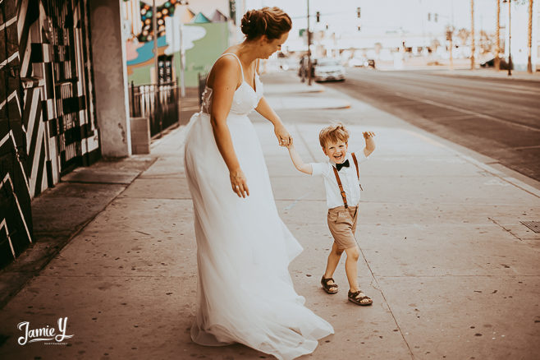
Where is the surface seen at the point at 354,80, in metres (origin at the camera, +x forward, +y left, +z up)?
(44.47, -5.95, 6.99)

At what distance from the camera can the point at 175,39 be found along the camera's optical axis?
2092 cm

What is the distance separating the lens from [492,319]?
3.86 metres

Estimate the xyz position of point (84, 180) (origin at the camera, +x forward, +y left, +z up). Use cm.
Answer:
(812, 240, -1)

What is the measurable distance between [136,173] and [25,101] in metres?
2.15

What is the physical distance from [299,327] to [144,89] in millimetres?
9591

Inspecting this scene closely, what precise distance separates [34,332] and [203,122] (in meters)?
1.59

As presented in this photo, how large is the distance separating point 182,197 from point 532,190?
429 cm

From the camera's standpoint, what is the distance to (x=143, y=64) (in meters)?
28.8

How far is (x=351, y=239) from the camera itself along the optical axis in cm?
415

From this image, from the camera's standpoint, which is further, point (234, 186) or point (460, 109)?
point (460, 109)

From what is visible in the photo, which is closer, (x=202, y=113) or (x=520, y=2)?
(x=202, y=113)

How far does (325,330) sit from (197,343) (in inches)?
29.0

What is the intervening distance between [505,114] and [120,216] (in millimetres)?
14880

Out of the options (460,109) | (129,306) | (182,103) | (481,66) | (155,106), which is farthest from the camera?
(481,66)

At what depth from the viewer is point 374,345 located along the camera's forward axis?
3.53 m

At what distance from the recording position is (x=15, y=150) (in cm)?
492

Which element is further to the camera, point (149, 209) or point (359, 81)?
point (359, 81)

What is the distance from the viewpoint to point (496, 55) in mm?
57875

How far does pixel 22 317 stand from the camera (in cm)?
387

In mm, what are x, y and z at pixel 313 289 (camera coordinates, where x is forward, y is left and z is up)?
(4441, -304, -773)

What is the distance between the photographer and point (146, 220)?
623cm

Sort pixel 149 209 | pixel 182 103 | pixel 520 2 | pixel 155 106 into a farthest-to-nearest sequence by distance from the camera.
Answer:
1. pixel 520 2
2. pixel 182 103
3. pixel 155 106
4. pixel 149 209
